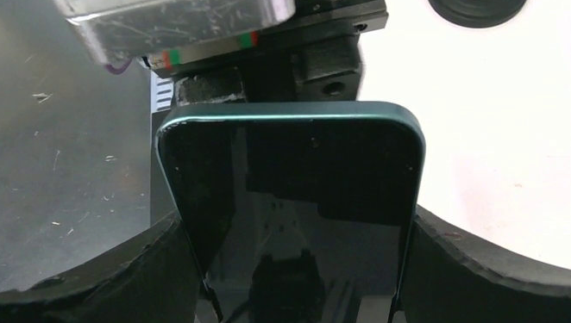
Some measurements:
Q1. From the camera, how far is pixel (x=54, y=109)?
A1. About 18.9 inches

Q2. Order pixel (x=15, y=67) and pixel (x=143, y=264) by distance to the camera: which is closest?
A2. Pixel (x=143, y=264)

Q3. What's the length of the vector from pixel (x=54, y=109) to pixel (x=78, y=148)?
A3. About 2.8 inches

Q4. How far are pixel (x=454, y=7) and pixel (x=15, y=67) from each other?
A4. About 22.5 inches

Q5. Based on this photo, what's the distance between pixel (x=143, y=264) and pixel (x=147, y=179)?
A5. About 14.1 inches

